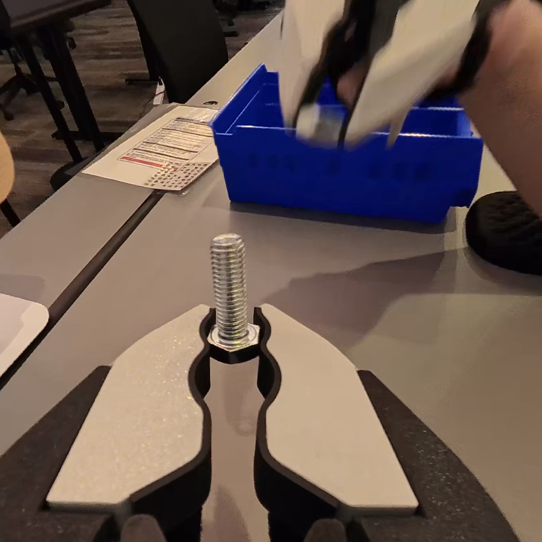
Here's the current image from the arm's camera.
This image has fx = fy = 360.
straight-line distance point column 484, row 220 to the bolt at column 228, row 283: 16 inches
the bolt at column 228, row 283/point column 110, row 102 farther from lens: Point column 110, row 102
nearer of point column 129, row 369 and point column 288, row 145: Point column 129, row 369
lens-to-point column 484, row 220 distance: 17 inches
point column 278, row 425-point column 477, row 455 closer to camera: Point column 278, row 425
